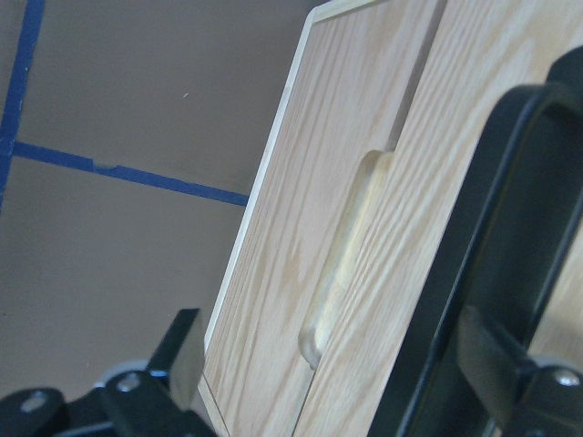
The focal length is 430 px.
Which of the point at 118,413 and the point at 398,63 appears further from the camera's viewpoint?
the point at 398,63

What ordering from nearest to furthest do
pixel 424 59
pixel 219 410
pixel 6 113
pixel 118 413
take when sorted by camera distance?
pixel 118 413, pixel 424 59, pixel 6 113, pixel 219 410

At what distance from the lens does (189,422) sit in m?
0.080

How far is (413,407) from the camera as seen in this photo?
138 mm

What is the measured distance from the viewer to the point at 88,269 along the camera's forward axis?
0.327m

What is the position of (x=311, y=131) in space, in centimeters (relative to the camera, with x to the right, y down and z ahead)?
(0.9, -6.0, 30.1)

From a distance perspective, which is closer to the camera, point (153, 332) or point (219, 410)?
point (219, 410)

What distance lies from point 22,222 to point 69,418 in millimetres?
255

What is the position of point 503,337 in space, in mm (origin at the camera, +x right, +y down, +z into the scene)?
(59, 35, 123)

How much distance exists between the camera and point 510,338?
0.406ft

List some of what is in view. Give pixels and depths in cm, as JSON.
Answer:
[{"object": "handle", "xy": [492, 256], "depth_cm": 13.2}]

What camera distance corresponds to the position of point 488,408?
121 millimetres

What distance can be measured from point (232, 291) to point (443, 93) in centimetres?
23.1

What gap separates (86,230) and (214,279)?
111 mm

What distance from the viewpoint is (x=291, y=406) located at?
24.7 centimetres

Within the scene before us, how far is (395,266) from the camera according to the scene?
19.9 cm

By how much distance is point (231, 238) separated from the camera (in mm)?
371

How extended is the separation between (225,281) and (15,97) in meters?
0.204
